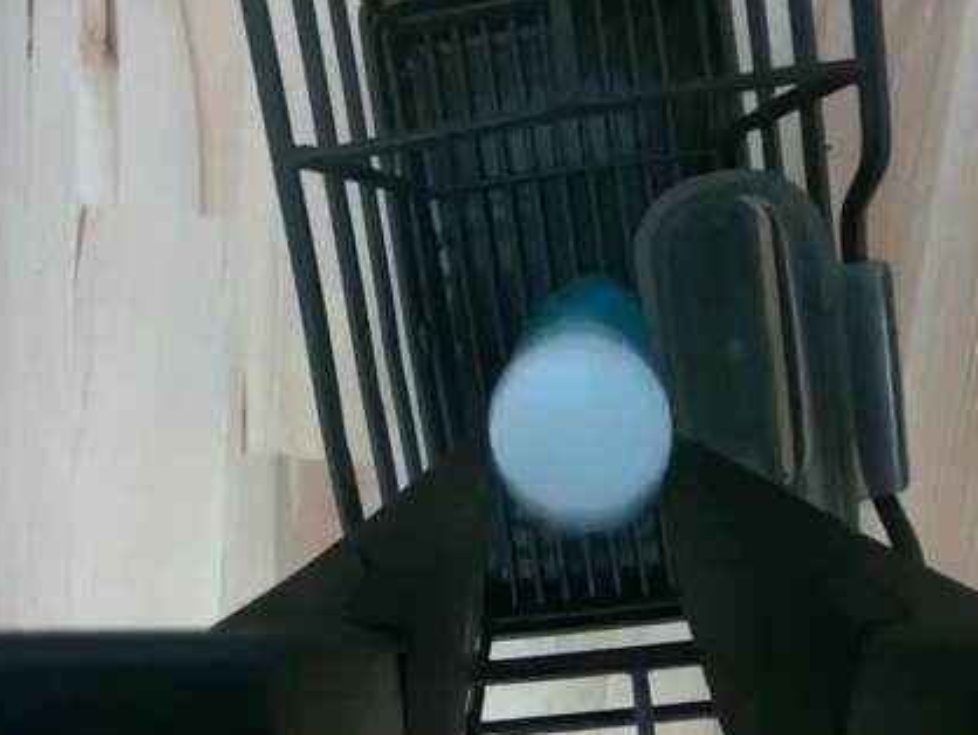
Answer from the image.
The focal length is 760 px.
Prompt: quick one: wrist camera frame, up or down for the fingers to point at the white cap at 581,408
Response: up

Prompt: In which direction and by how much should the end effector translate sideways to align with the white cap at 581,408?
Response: left by 0.2 centimeters

